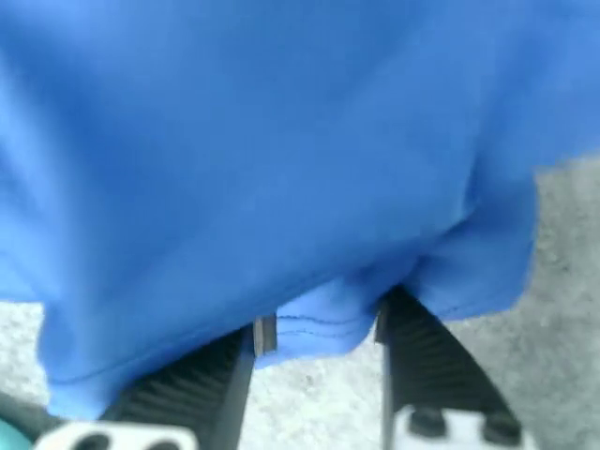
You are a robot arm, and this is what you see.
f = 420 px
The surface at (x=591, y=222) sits 13.4 centimeters from the camera.
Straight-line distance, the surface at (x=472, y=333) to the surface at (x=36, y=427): 16.9 centimeters.
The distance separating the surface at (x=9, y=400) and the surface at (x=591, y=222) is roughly 21.4 centimeters.
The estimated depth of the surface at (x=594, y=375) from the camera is 15.6 centimeters.
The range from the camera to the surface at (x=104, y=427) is 7.4 centimeters.
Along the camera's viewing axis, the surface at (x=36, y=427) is 16.4 centimeters out.
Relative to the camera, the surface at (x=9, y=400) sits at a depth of 16.0 centimeters.
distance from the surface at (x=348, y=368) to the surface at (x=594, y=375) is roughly 9.1 centimeters
